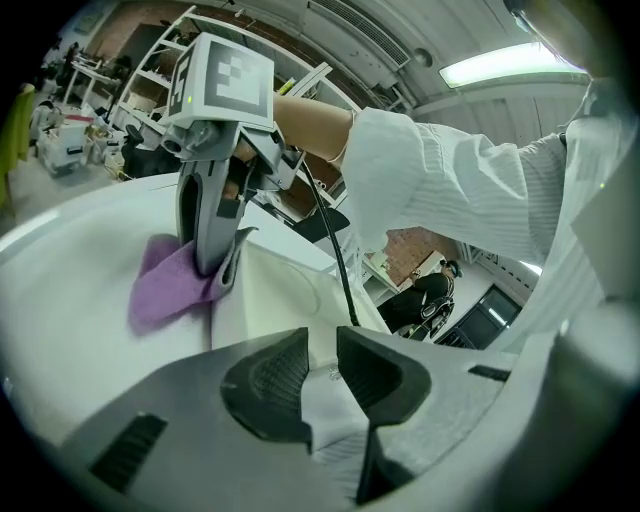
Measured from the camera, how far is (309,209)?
217.6 cm

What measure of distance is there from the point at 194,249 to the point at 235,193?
6.2 cm

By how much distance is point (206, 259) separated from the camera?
11.2cm

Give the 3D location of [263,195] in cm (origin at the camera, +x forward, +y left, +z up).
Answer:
(133.8, 55.8, 55.6)

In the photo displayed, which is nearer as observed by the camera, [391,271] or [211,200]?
[211,200]

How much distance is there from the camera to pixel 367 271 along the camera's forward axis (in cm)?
216.6

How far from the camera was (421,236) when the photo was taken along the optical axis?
2.832 m

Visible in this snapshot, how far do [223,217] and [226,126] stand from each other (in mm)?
69

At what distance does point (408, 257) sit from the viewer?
9.971 ft

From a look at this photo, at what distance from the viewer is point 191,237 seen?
0.126 m

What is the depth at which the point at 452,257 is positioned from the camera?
337.5 centimetres

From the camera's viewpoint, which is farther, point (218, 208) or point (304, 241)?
point (304, 241)

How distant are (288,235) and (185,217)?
0.408 metres

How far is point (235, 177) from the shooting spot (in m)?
0.111

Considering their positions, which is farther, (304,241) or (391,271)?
(391,271)

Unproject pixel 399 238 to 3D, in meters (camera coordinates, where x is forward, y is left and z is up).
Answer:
(2.754, -1.510, 0.296)

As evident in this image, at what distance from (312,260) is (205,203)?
1.405ft
